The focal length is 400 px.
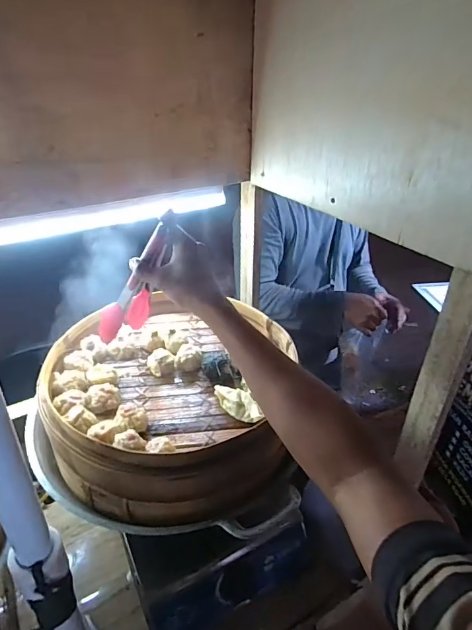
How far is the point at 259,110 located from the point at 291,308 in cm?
53.1

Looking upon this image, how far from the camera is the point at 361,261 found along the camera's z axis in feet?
4.497

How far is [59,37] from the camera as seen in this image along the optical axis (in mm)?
534

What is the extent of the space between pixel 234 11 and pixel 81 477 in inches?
28.19

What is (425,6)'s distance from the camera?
1.324 feet

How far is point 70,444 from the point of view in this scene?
50.6 cm

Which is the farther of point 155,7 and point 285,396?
point 155,7

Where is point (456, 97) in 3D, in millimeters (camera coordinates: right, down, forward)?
(223, -220, 403)

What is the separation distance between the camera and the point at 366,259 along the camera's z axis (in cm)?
137.2

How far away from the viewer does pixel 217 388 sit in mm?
616

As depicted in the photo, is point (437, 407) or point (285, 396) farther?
point (437, 407)

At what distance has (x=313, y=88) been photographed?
0.564m

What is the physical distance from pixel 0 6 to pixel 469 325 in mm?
679

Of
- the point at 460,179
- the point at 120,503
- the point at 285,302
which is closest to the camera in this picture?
the point at 460,179

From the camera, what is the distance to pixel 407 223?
0.490 meters

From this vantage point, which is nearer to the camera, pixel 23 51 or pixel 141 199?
pixel 23 51

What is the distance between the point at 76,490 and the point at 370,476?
0.394 m

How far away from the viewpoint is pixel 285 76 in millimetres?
603

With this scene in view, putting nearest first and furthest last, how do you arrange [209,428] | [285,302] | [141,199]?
[209,428], [141,199], [285,302]

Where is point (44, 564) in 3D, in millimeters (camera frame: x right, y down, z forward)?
(-156, 204, 325)

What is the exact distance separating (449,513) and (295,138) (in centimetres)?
137.8

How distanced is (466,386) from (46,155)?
1299 millimetres

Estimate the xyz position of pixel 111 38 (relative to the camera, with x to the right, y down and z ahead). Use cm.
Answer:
(-17.8, -39.4, 56.7)
